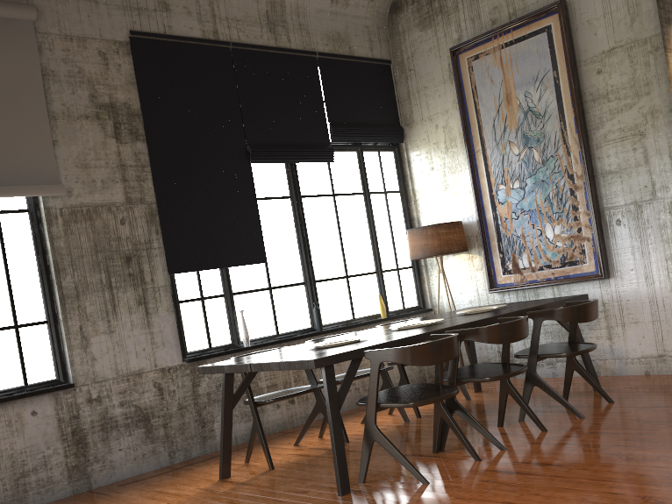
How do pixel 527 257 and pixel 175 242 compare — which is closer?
pixel 175 242

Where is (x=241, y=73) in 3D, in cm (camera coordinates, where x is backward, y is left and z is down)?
(-903, 107, -203)

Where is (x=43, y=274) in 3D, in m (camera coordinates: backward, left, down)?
(-7.31, 2.69, 0.22)

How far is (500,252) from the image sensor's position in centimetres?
951

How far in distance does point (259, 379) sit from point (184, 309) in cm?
114

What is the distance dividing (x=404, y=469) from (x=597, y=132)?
4563mm

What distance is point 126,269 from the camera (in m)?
7.76

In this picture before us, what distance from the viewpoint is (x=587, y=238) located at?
8.60 meters

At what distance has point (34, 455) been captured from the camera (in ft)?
22.8

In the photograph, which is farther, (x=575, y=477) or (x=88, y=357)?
(x=88, y=357)

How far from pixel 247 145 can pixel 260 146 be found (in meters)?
0.15

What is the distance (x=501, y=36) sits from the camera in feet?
30.3

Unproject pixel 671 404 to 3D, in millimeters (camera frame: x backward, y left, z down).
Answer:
(-6592, -2931, 1331)

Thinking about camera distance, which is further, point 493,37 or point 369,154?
point 369,154

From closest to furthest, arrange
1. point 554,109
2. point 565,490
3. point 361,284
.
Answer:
point 565,490, point 554,109, point 361,284

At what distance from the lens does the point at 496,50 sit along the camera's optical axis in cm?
931

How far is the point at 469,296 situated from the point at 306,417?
271 centimetres

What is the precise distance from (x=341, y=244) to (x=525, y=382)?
3.51m

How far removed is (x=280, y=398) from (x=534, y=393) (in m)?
3.04

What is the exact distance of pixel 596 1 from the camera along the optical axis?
8.36m

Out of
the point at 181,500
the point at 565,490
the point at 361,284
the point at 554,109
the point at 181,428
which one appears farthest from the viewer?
the point at 361,284

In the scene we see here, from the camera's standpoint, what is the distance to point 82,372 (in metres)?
7.32

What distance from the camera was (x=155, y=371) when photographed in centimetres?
779
